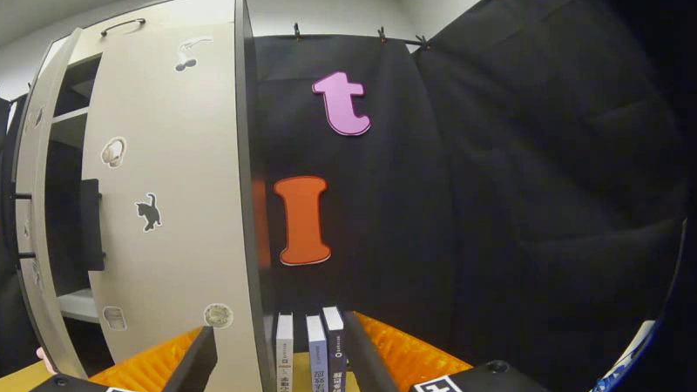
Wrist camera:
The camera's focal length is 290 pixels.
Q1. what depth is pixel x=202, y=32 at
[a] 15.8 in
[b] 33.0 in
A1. a

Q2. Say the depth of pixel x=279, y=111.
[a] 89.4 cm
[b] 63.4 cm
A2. a

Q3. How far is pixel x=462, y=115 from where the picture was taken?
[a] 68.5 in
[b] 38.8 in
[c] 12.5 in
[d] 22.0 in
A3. b

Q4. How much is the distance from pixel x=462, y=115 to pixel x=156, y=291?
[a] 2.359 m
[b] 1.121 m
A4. b

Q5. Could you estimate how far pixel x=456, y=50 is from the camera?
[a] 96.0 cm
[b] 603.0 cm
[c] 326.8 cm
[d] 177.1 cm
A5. a

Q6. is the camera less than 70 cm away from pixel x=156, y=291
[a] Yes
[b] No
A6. a

